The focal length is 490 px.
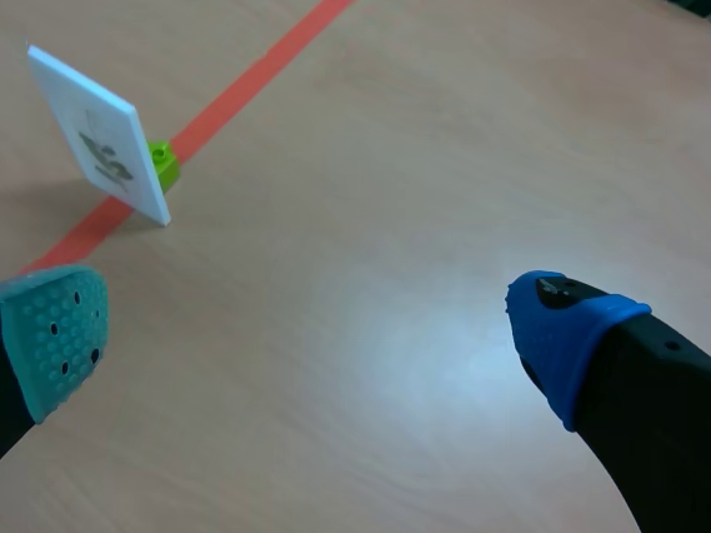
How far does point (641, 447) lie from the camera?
0.251 feet

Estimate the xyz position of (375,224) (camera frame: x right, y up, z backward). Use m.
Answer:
(0.014, 0.029, -0.341)

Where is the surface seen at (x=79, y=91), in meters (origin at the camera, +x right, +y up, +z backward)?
(-0.135, 0.085, -0.238)

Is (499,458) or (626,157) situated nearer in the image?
(499,458)

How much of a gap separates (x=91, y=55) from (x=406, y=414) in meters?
0.346

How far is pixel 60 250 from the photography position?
0.298m

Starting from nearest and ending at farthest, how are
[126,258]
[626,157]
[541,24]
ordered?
[126,258]
[626,157]
[541,24]

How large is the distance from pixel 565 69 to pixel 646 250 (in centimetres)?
18.4

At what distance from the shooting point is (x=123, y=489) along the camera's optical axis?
0.816 ft

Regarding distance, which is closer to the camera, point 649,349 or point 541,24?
point 649,349

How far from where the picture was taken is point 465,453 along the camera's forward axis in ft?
0.929

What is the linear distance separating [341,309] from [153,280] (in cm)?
11.8

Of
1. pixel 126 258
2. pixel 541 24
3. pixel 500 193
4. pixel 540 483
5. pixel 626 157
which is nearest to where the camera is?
pixel 540 483

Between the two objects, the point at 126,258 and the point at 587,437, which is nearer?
the point at 587,437

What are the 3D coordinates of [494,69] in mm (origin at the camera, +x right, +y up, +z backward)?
(121, 171, -426)

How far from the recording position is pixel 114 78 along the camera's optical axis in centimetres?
36.1

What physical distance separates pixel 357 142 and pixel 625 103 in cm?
25.2

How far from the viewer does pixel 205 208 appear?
12.84 inches

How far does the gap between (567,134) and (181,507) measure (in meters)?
0.388

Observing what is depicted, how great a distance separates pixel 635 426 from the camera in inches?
3.06

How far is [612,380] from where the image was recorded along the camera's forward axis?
0.272ft

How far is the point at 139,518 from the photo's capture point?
24.4cm

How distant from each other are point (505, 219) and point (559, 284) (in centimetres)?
27.3
